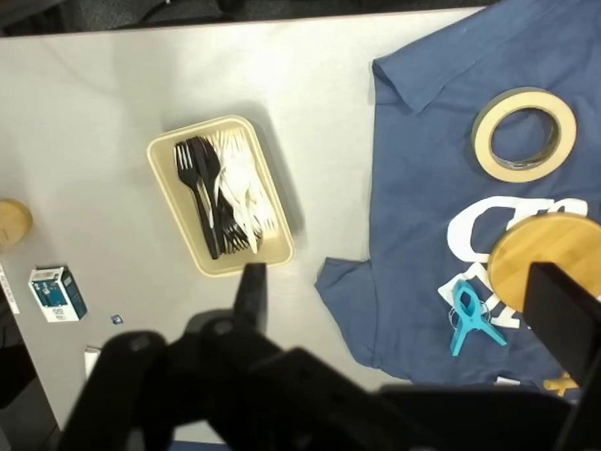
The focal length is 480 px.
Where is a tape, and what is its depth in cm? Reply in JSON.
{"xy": [521, 99], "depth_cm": 55.1}
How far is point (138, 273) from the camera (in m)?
0.791
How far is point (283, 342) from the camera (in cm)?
80.8
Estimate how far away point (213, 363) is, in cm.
10.8
